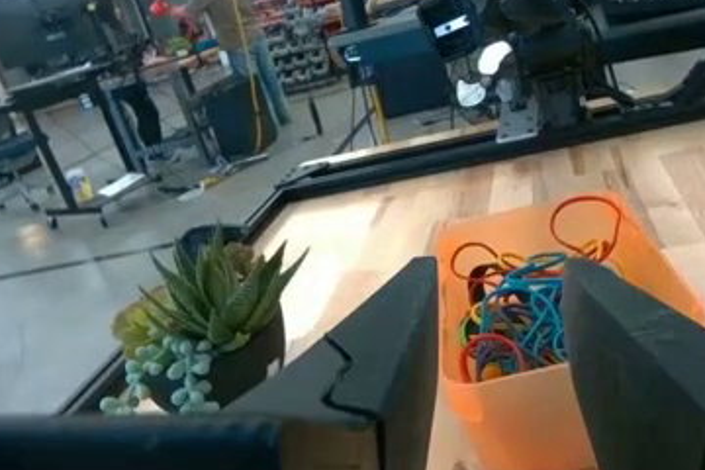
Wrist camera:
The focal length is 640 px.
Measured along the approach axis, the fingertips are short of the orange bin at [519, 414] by 10.3 cm.
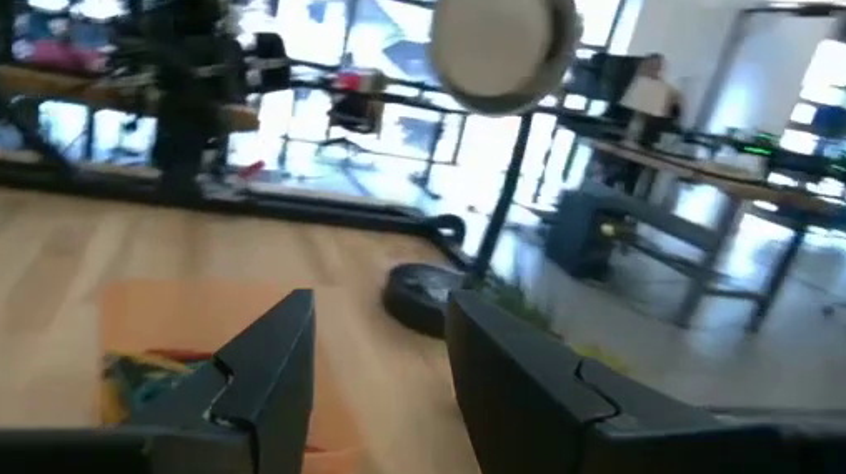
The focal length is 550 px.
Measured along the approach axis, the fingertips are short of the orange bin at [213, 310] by 31.9 cm.
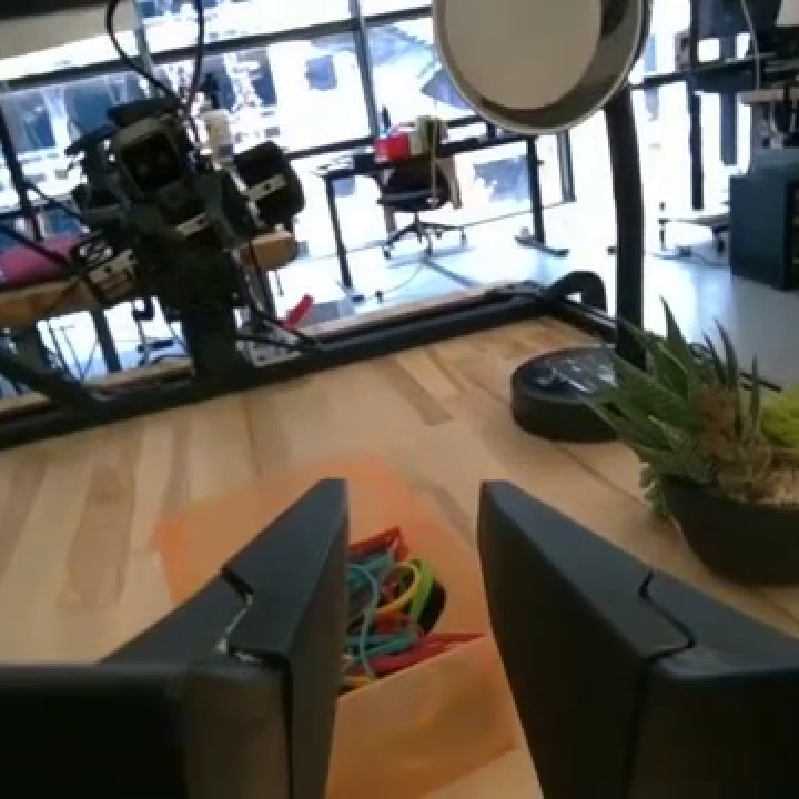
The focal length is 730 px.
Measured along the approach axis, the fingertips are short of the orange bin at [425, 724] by 11.4 cm.
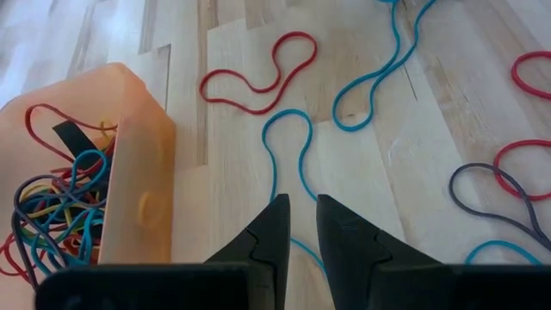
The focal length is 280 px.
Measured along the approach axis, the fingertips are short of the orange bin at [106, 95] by 13.4 cm.
